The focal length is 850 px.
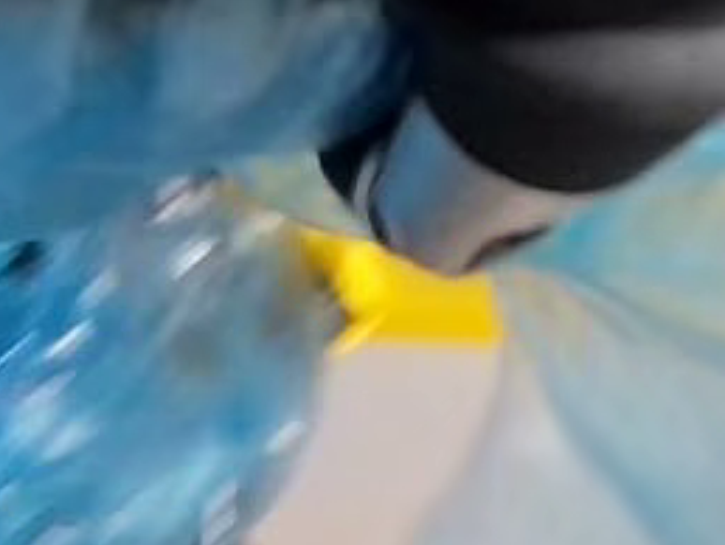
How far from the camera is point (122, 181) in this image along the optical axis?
110mm

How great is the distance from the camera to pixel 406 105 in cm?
9.2

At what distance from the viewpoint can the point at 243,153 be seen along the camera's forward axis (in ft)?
0.34

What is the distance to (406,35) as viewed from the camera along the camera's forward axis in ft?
0.26

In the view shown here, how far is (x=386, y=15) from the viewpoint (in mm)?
84

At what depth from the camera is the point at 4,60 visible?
0.10m

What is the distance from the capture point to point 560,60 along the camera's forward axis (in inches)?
2.62

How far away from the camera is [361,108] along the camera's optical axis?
0.10 m

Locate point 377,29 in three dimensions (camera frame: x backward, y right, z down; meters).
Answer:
(-0.088, 0.002, -0.026)

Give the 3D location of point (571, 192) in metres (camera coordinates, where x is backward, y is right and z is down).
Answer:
(-0.086, 0.020, -0.008)

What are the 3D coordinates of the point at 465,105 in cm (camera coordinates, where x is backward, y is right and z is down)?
(-7.7, 0.9, -1.5)

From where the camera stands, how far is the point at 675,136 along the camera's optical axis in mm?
74
